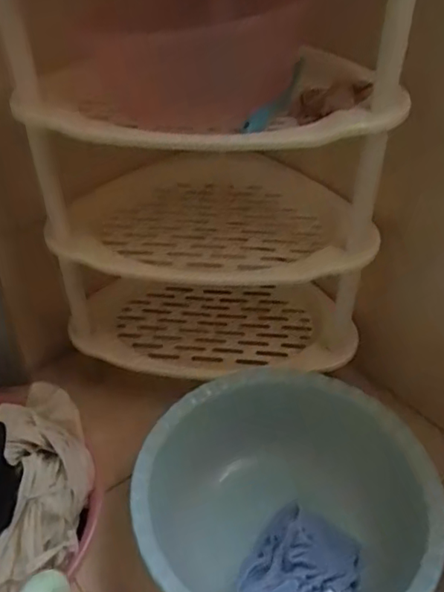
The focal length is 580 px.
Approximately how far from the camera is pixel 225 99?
0.757 m

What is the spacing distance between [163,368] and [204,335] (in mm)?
102

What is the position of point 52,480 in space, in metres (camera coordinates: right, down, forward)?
(-0.189, 0.206, 0.637)

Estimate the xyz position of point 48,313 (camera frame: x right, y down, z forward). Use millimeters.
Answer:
(-312, 32, 1034)

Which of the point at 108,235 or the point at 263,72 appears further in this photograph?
the point at 108,235

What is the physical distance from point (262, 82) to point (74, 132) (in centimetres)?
25.6

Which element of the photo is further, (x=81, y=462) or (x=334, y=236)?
(x=334, y=236)

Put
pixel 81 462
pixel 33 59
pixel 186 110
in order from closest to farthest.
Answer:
pixel 81 462
pixel 186 110
pixel 33 59

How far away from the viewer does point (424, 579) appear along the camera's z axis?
0.638 meters

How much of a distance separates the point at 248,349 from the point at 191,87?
0.424 metres

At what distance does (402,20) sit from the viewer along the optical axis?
1.956ft

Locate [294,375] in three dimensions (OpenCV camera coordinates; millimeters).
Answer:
(105, 116, 848)

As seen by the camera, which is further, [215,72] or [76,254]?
[76,254]

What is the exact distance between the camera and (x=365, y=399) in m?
0.824

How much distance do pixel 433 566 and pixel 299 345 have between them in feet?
1.315

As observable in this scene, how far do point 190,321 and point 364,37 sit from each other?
0.513 m

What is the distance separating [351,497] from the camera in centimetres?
82.8

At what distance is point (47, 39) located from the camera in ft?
2.923

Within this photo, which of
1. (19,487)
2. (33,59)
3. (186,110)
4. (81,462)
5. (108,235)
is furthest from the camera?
(33,59)

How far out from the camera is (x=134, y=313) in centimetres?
101.2

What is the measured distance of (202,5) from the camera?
34.57 inches

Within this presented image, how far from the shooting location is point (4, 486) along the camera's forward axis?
0.617m
